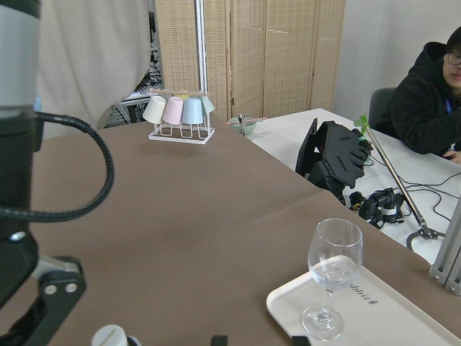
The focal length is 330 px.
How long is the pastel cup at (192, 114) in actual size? About 9.0 centimetres
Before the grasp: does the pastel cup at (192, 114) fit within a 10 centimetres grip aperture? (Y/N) Y
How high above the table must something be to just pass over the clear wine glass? About 19.6 centimetres
